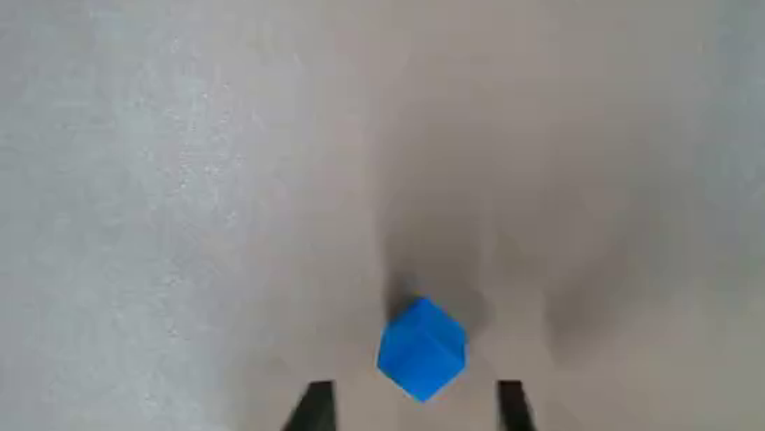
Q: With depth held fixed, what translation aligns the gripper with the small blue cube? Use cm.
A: right 0.1 centimetres and up 1.6 centimetres
